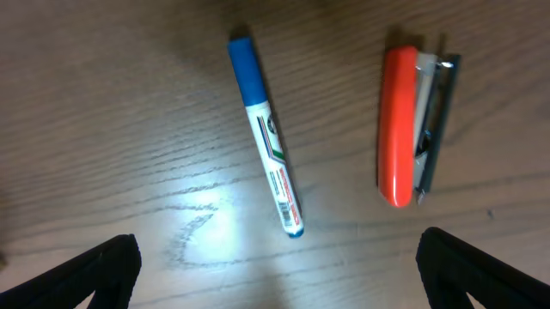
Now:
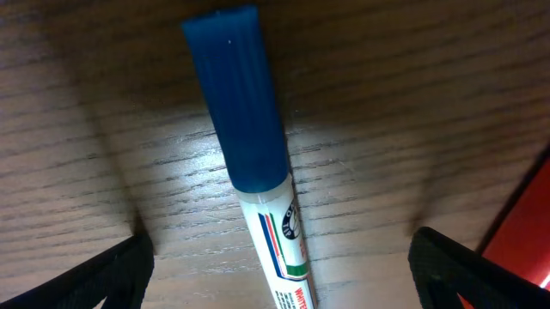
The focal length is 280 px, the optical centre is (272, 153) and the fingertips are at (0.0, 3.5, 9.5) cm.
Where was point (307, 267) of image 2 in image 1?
[284, 156]
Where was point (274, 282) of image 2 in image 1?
[268, 164]
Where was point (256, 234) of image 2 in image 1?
[257, 131]
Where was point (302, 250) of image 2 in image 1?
[280, 143]
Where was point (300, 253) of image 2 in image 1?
[279, 144]
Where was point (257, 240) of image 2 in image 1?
[258, 135]
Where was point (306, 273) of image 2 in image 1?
[284, 158]
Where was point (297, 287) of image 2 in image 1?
[280, 166]
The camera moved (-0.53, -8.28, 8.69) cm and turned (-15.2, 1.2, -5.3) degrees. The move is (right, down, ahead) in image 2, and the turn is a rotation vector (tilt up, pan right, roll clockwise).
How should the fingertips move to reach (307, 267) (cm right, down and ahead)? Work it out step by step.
In image 1: (284, 156)
Lens distortion: small
With the camera's turn undone = (284, 156) rotated by (15.2, -1.2, 5.3) degrees = (282, 81)
Disparity in y = 81 - 267 = -186 px
Pixels from centre = 81 - 153 = -72 px
Depth = (focal length × move down - pixels from centre × move ahead) / disparity = (280 × (-8.28) - (-72) × 8.69) / (-186) = (-2318.4 - (-625.68)) / (-186) = -1692.72 / (-186) = 9.1 cm
Right of the camera = (x - centre x) × depth / focal length = (307 - 272) × 9.1 / 280 = 1.1 cm
Down from the camera = (y - centre y) × depth / focal length = (267 - 153) × 9.1 / 280 = 3.7 cm
Offset = (right, down, depth) - fingertips = (1.1, 3.7, 9.1) - (0.0, 3.5, 9.5) = (1.1, 0.2, -0.4) cm
Would the fingertips close on that exact spot? yes
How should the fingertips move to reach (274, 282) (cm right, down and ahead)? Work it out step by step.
In image 1: (268, 164)
Lens distortion: small
With the camera's turn undone = (268, 164) rotated by (15.2, -1.2, 5.3) degrees = (264, 88)
Disparity in y = 88 - 282 = -194 px
Pixels from centre = 88 - 153 = -65 px
Depth = (focal length × move down - pixels from centre × move ahead) / disparity = (280 × (-8.28) - (-65) × 8.69) / (-194) = (-2318.4 - (-564.85)) / (-194) = -1753.55 / (-194) = 9.0 cm
Right of the camera = (x - centre x) × depth / focal length = (274 - 272) × 9.0 / 280 = 0.1 cm
Down from the camera = (y - centre y) × depth / focal length = (282 - 153) × 9.0 / 280 = 4.1 cm
Offset = (right, down, depth) - fingertips = (0.1, 4.1, 9.0) - (0.0, 3.5, 9.5) = (0.1, 0.6, -0.5) cm
Would the fingertips close on that exact spot? yes
